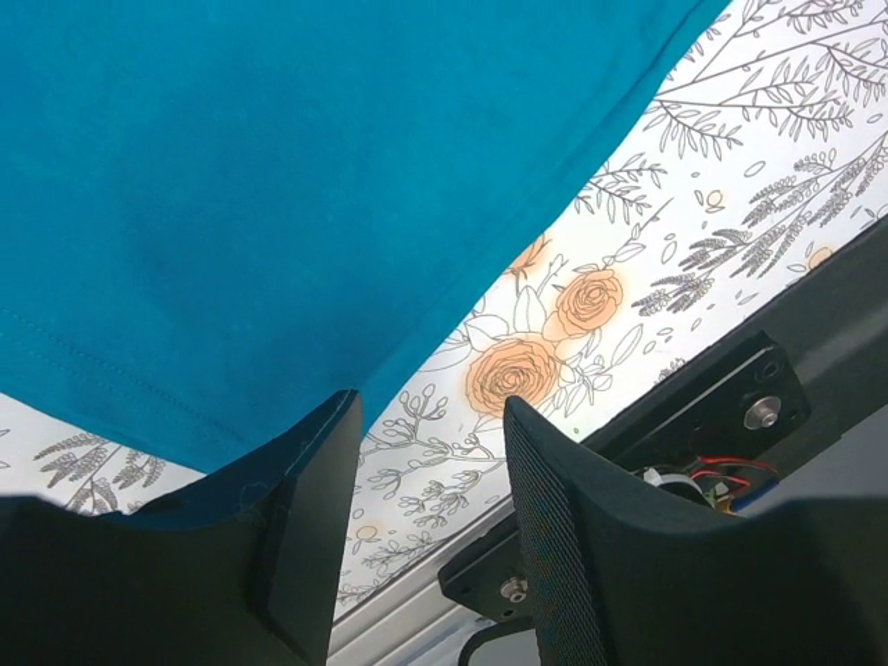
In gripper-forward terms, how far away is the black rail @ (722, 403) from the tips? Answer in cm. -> 5.6cm
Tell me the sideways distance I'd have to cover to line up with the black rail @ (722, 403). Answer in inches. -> 5.3in right
